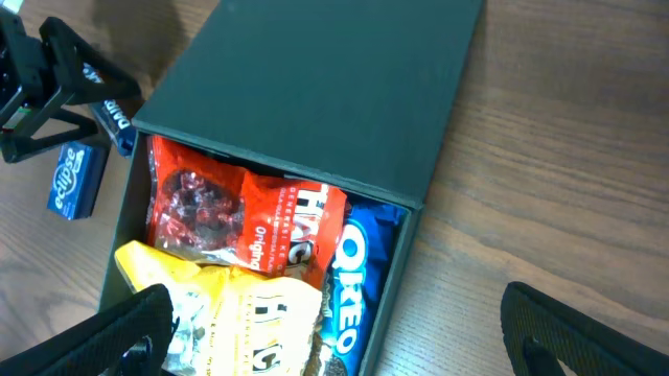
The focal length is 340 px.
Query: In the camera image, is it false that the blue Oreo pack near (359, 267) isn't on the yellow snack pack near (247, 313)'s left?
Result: no
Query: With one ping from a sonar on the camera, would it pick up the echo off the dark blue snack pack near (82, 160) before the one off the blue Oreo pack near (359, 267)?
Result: no
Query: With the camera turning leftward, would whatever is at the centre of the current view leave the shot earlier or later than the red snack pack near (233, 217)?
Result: earlier
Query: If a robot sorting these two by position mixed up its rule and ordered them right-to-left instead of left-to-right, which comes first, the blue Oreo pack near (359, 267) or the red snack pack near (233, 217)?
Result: the blue Oreo pack
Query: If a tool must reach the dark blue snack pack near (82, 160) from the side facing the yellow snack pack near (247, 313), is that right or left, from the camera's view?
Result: right
